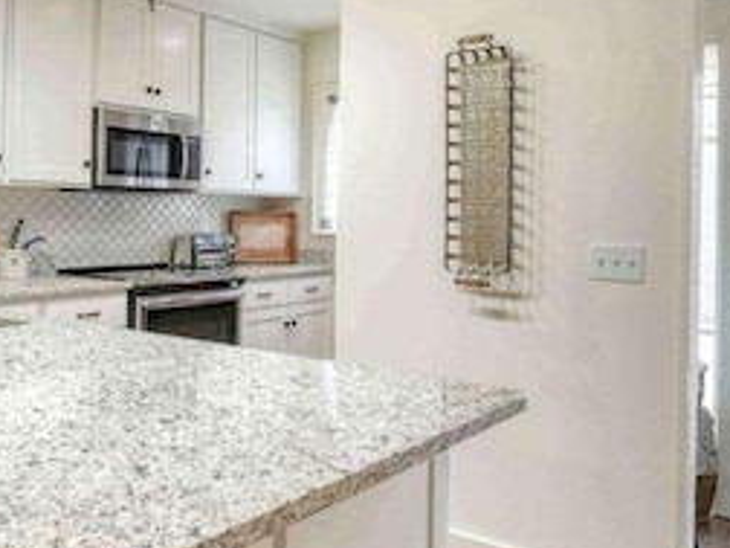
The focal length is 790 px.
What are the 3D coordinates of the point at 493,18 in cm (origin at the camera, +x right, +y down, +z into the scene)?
(42, -86, 265)

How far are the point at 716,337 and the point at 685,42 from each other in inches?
61.3

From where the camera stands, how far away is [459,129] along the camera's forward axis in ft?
8.91

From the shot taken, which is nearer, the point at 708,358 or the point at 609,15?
the point at 609,15

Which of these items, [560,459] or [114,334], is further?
[560,459]

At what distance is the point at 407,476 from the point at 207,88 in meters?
3.44

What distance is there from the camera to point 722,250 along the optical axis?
3.42 m

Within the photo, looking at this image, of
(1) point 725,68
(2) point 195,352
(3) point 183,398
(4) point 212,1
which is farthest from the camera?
(4) point 212,1

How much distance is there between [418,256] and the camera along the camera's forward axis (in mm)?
2875

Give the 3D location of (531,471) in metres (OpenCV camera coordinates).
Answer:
(0.53, 0.63, 2.71)

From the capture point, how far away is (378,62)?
2.89 meters

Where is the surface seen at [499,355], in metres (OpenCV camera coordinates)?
(0.44, 0.26, 2.74)

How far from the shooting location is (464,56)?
2684 mm

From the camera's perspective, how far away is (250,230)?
5.10 metres

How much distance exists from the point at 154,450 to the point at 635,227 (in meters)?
1.85

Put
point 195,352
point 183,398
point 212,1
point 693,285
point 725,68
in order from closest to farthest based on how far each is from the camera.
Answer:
1. point 183,398
2. point 195,352
3. point 693,285
4. point 725,68
5. point 212,1

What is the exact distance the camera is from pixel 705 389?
3567mm

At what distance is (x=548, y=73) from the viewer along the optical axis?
2.57m

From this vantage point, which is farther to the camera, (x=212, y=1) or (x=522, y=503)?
(x=212, y=1)

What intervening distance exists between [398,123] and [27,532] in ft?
7.58

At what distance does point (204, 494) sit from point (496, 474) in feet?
6.70

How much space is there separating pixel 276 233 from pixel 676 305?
312 cm

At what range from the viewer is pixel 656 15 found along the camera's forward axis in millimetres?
2382
